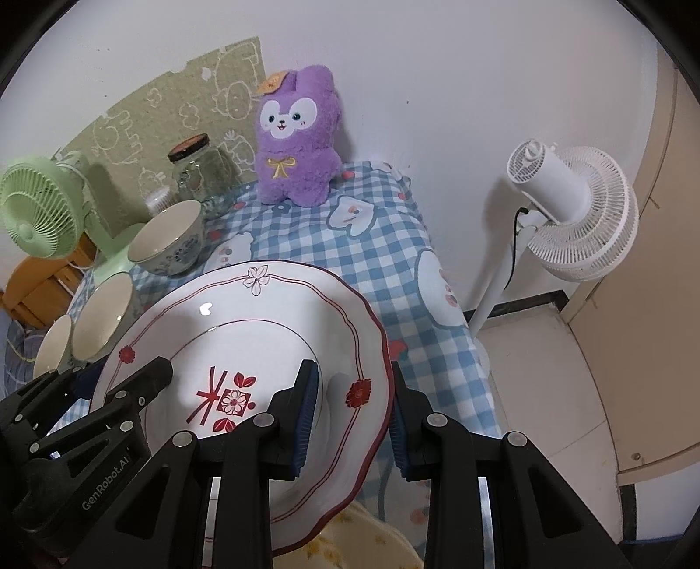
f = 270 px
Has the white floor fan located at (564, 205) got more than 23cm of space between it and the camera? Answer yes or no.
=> yes
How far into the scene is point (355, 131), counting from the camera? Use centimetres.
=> I'd estimate 41.0cm.
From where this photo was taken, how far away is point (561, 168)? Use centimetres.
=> Somewhere near 29.4cm.
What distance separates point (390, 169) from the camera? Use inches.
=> I'd estimate 17.2in.
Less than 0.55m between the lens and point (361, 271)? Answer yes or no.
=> yes
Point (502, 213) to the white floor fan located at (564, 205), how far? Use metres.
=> Around 0.270m, point to point.
